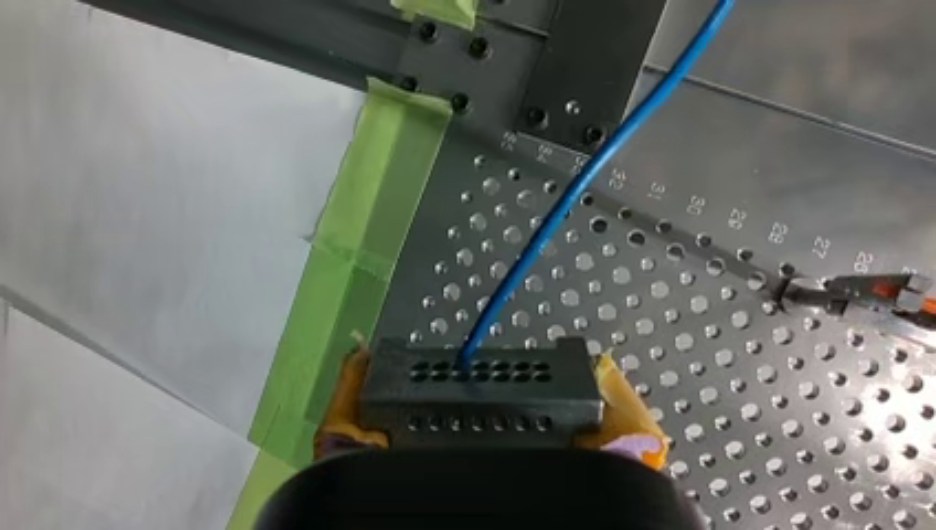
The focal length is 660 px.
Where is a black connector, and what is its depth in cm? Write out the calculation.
Pixel: (480, 385)
Edges: (363, 391), (599, 391)
Apparent size = 599 − 363 = 236 px
True size ≈ 4.1 cm
Depth = focal length × true size / apparent size = 660 × 4.1 / 236 = 11.5 cm
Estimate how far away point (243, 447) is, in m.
0.39
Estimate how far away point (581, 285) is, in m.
0.34
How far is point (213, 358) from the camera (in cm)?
39.0
